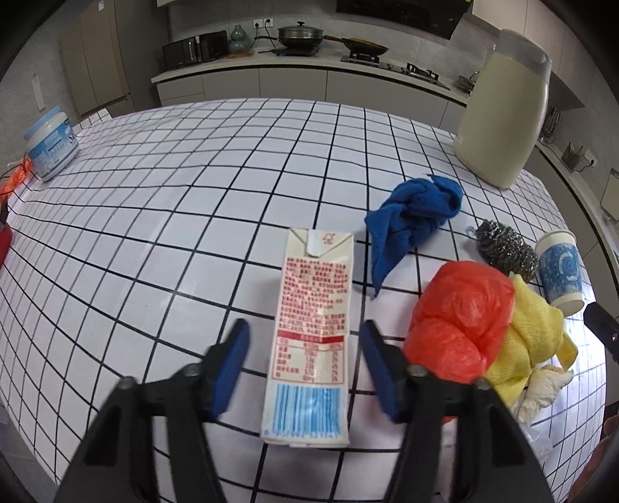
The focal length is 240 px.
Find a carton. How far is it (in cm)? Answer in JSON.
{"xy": [311, 332], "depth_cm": 10.2}
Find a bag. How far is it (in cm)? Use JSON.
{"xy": [460, 321], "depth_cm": 10.3}
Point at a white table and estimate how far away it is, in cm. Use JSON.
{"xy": [162, 216], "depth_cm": 20.1}
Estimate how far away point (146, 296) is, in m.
0.156
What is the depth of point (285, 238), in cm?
18.7
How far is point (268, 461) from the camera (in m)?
0.101
